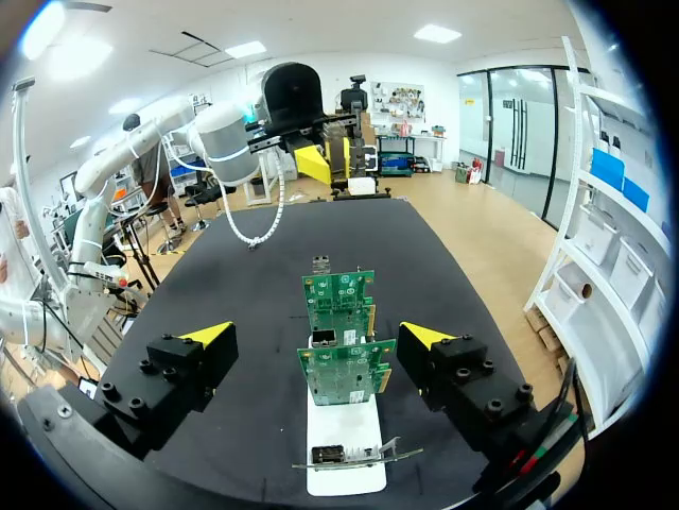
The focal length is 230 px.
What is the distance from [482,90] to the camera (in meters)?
2.63

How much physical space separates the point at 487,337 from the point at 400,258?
0.24 metres

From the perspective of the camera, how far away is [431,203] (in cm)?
259.6

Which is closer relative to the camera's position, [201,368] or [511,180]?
[201,368]

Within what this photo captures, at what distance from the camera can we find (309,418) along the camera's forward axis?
19.8 cm

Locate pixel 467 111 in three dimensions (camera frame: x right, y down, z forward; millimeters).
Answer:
(2885, -2793, 3256)

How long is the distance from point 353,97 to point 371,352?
2.46m

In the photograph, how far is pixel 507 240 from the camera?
5.664ft

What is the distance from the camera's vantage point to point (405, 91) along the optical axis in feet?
10.82

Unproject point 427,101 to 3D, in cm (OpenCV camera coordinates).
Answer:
(197.8, -286.4, 337.1)

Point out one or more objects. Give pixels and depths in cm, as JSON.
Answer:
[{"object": "cards", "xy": [342, 364], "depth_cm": 14.3}]

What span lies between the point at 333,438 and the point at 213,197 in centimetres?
240.5

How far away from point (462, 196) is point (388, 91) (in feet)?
7.74

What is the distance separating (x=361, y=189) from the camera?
2.33 m

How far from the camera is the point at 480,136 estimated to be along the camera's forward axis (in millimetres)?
3196

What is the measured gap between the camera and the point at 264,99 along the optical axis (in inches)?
8.32

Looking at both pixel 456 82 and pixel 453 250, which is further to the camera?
pixel 456 82

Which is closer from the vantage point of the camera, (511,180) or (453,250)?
(453,250)
